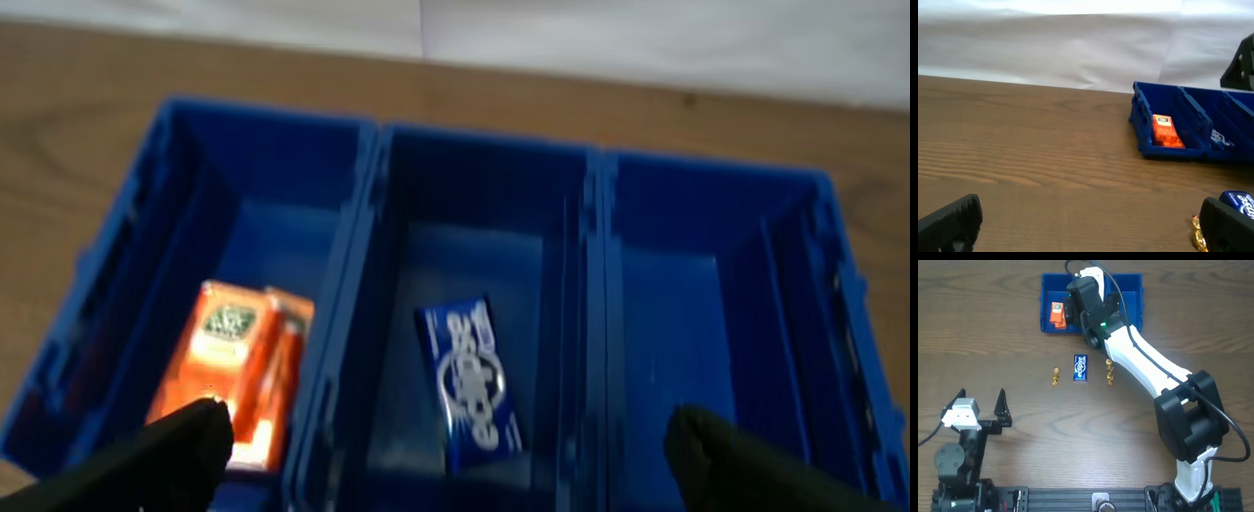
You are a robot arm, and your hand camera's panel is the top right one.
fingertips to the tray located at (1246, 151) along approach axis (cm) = 28.2
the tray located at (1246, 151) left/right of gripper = right
